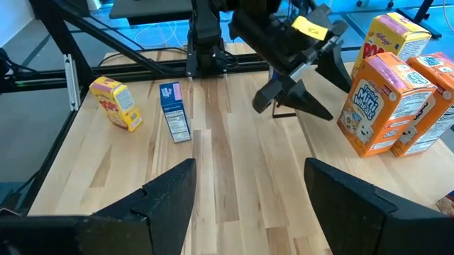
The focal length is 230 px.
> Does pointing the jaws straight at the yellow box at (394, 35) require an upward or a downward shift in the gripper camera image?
up
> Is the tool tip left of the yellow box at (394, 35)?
yep
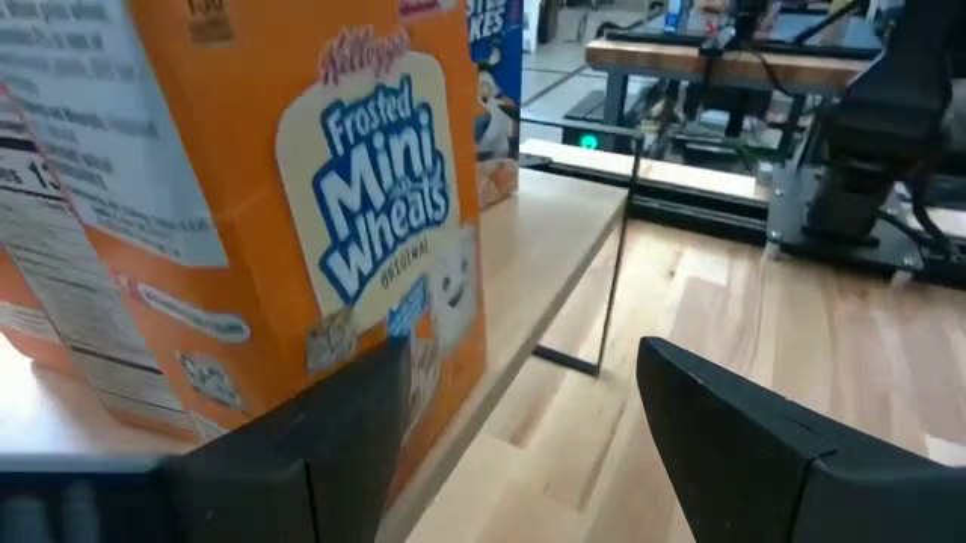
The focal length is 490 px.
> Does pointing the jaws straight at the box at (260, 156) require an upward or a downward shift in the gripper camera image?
up
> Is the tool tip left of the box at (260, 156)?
nope
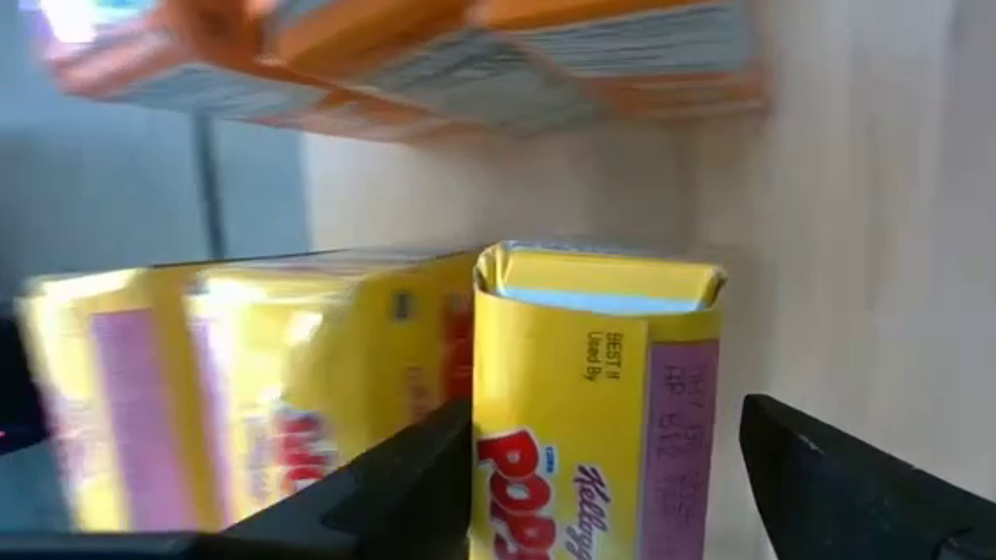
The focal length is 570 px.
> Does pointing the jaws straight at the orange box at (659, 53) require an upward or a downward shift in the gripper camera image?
up
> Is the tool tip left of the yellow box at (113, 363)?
nope
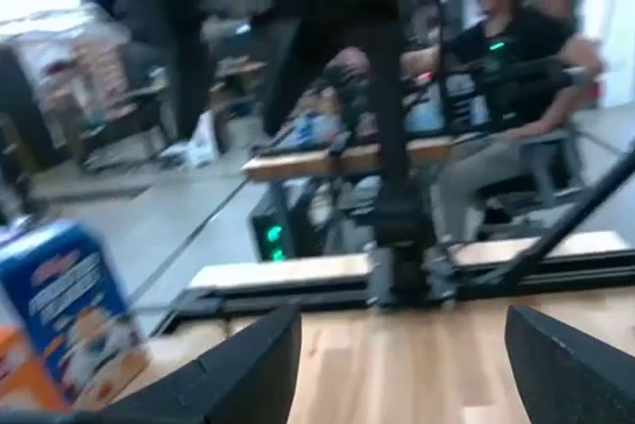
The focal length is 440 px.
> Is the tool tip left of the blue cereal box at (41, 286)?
nope
